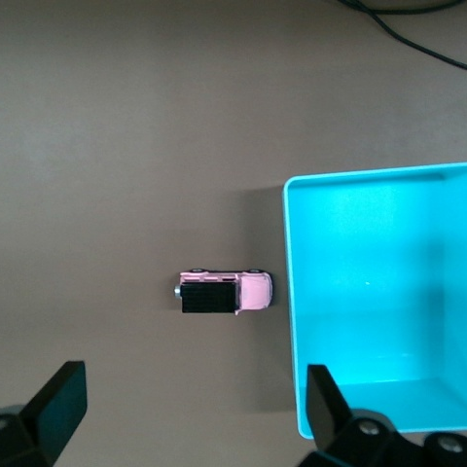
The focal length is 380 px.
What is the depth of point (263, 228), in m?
0.53
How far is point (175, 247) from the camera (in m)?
0.54
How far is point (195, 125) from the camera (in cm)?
51.3
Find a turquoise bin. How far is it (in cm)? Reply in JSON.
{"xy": [393, 248], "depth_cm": 52.4}
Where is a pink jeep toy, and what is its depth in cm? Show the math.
Position in the image: (205, 291)
Edges: (222, 311), (223, 271)
Apparent size = √((223 - 222)² + (311 - 271)²) = 40 px
True size ≈ 5.4 cm
Distance from the camera = focal length × true size / apparent size = 380 × 5.4 / 40 = 51.3 cm
